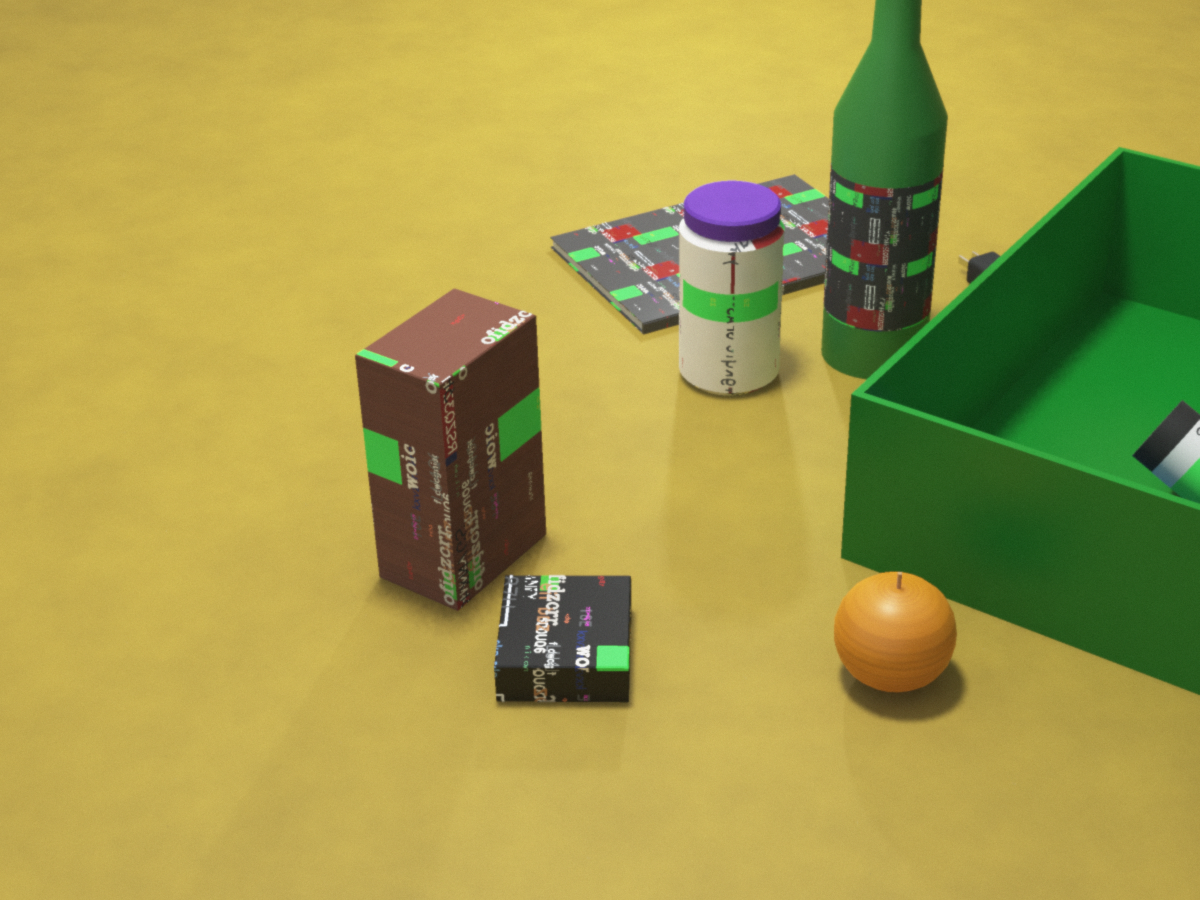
Input: I'd like the distance from the camera to point (439, 197). Tell me briefly.
Output: Depth: 5.2 feet.
Input: how far past the box seen at (564, 639) is the jar seen at (730, 287), depth-wise
Tell me briefly.
Output: Something like 0.7 feet.
Input: How far do you reckon the box seen at (564, 639) is from the jar seen at (730, 287)? Tell me briefly.
Output: About 1.0 feet apart.
Input: Let me know the depth of point (1165, 404). Answer in a sentence.
Output: It's about 4.2 feet away.
Input: Need depth of point (676, 197) from the camera. Answer in a sentence.
Output: Its depth is about 5.2 feet.
Input: In this photo, does point (831, 741) lie less than 2 feet from the point the shot was taken from? Return a boolean.
Output: false
Input: What's the range from the camera to point (1138, 361)? Answer in a sentence.
Output: It's about 4.4 feet away.
Input: Camera distance of point (264, 99)? Tell me briefly.
Output: About 5.8 feet from the camera.
